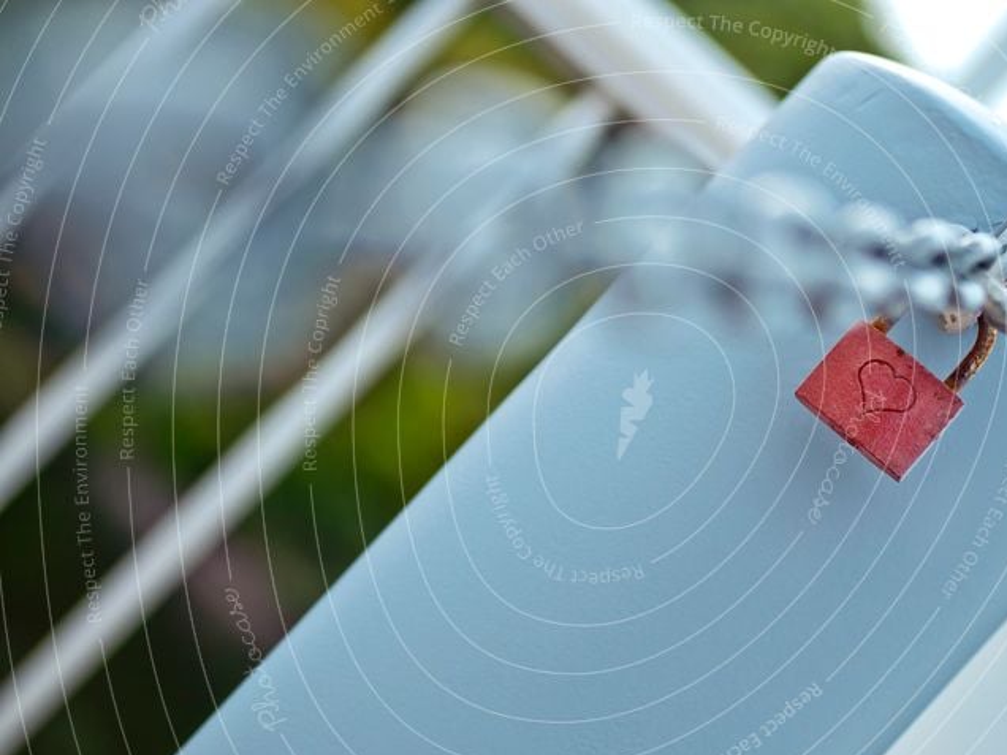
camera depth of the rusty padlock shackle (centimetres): 56.0
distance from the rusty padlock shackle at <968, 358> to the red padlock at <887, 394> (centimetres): 2.7
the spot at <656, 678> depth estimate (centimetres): 58.1
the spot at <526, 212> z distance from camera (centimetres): 67.3
